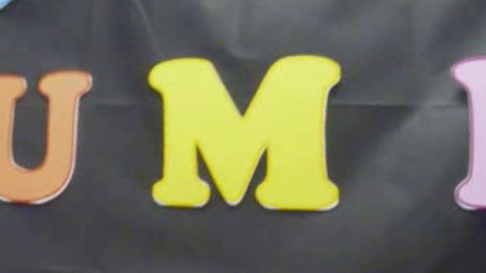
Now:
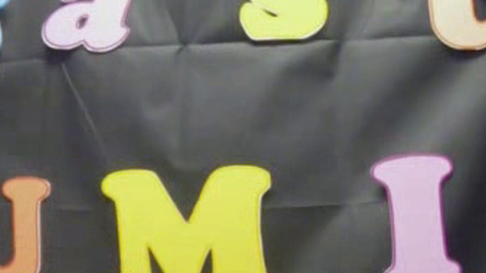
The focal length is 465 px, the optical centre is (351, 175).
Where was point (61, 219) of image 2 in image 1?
[101, 115]
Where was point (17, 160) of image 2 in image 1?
[58, 54]
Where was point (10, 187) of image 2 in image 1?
[48, 83]
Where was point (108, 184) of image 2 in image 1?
[156, 75]
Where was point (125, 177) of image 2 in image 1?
[176, 67]
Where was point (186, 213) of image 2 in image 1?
[242, 107]
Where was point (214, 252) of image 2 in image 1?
[270, 151]
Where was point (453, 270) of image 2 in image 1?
out of view
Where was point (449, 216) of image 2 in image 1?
out of view
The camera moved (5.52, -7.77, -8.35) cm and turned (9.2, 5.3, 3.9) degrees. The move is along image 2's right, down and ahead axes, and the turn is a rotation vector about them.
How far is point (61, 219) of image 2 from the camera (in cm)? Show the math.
Match in image 1: (101, 115)
Lens distortion: too large to triangulate
Depth ≈ 86.5 cm
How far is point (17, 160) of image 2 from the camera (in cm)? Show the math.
Match in image 1: (58, 54)
Lens distortion: too large to triangulate
Depth ≈ 85.7 cm
